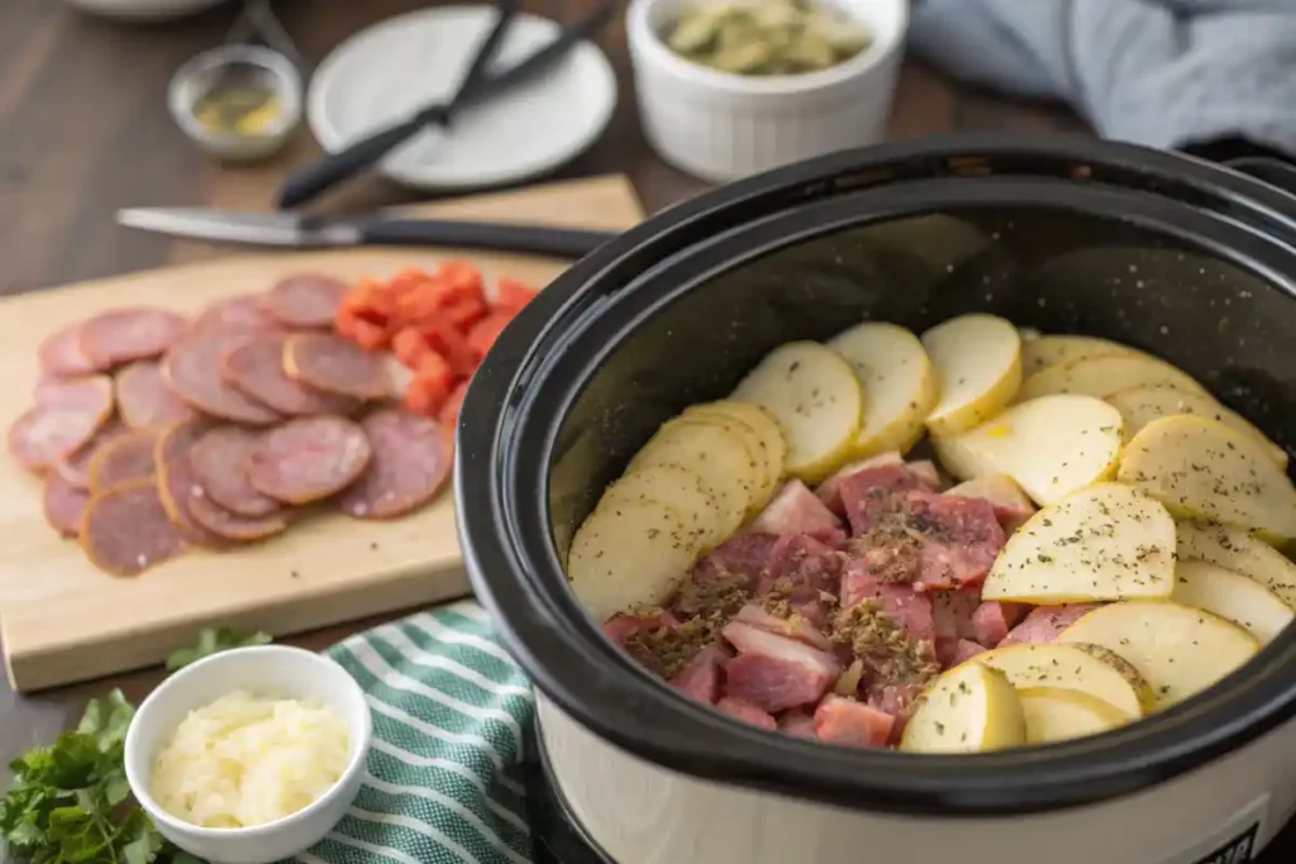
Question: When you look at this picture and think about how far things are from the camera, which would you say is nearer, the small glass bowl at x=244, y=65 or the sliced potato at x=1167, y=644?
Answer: the sliced potato

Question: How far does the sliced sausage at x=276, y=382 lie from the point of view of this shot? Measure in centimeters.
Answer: approximately 103.6 centimeters

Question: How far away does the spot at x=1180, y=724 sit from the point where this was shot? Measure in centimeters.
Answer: approximately 70.8 centimeters

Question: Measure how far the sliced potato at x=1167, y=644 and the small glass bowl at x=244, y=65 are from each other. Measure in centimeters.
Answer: approximately 64.9 centimeters

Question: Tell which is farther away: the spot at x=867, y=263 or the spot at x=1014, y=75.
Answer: the spot at x=1014, y=75

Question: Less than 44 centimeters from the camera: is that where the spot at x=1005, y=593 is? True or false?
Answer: false

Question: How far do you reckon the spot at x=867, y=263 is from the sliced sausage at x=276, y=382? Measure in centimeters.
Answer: approximately 29.1 centimeters

